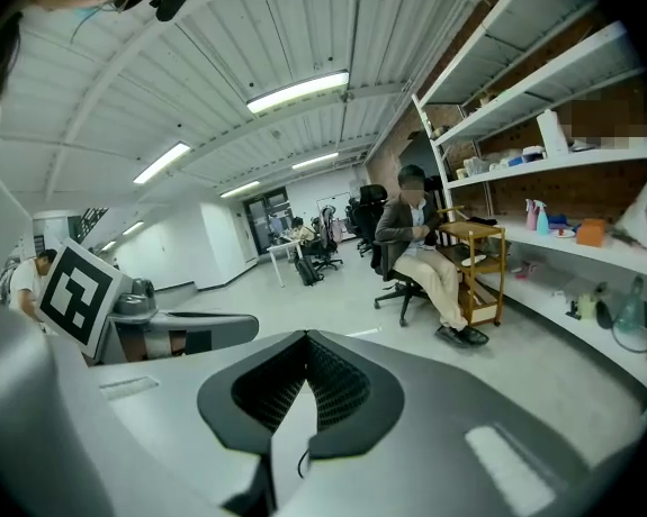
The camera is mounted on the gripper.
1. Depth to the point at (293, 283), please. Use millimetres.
Depth: 3034 millimetres.
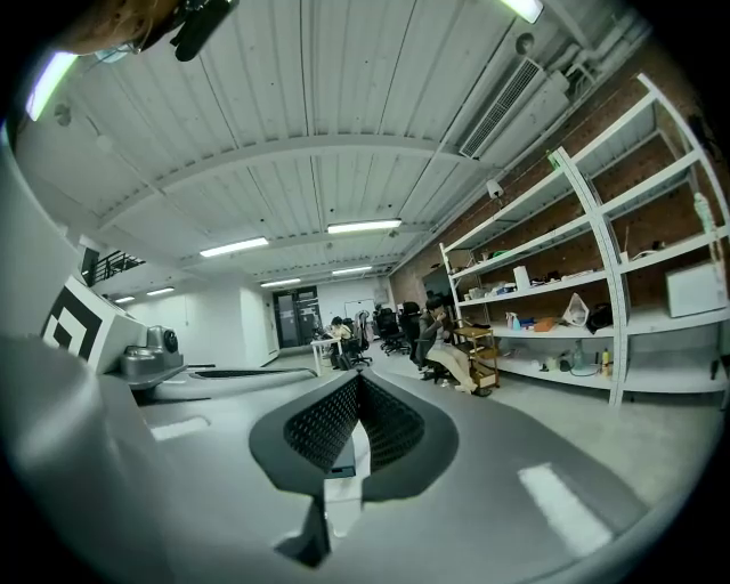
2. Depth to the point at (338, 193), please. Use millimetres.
Depth: 2244 millimetres.
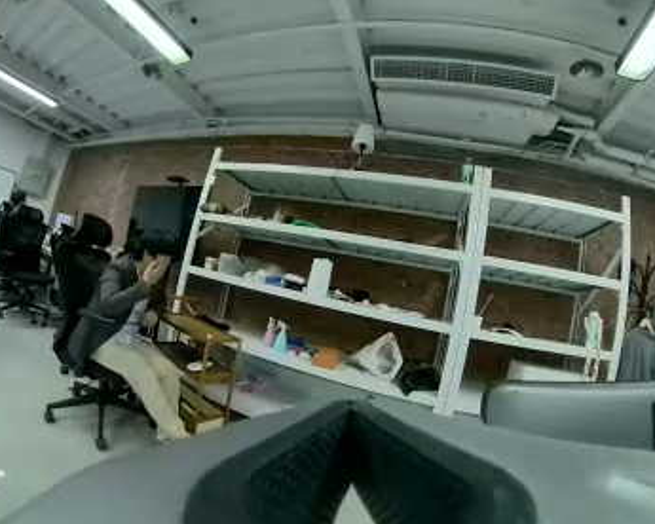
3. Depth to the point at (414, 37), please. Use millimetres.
Depth: 1578 millimetres.
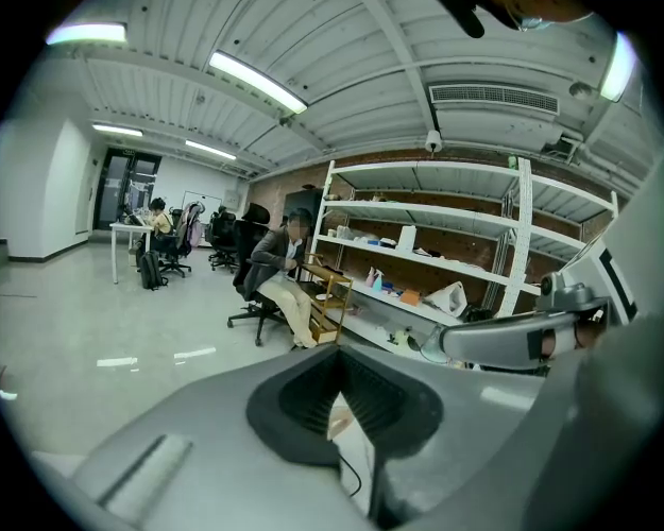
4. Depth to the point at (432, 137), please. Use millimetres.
Depth: 1064 millimetres.
